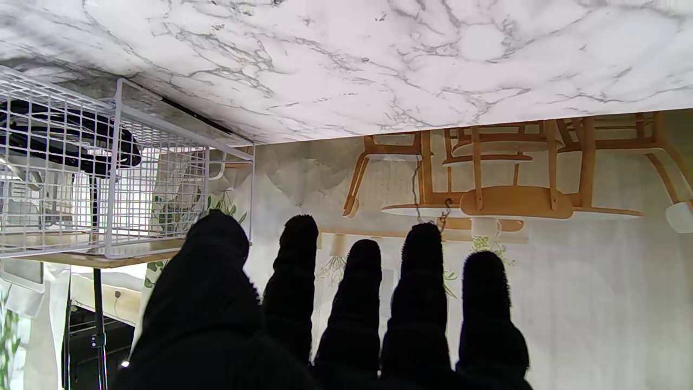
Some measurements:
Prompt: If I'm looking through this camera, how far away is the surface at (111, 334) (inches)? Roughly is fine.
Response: 113 inches from the camera.

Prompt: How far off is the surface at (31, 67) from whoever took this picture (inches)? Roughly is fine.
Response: 11 inches or so.

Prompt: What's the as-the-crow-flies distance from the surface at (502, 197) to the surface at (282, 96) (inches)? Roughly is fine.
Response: Around 17 inches.

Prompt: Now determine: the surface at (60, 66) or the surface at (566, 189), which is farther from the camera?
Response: The surface at (566, 189) is the farther one.

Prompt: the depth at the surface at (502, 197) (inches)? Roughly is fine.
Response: 21 inches.

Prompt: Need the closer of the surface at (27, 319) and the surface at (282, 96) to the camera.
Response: That would be the surface at (282, 96).

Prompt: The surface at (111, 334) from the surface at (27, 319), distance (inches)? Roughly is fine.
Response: Best guess: 70 inches.

